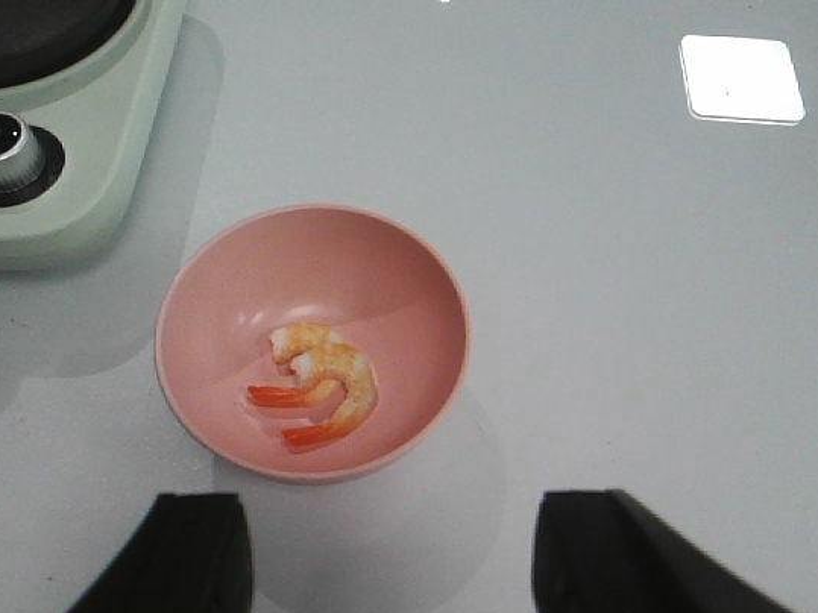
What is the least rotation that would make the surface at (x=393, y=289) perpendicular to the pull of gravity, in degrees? 54
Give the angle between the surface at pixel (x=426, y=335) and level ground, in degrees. 56
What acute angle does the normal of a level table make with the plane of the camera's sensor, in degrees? 59
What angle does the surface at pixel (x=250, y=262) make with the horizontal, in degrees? 65
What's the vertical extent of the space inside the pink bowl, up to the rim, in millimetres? 52
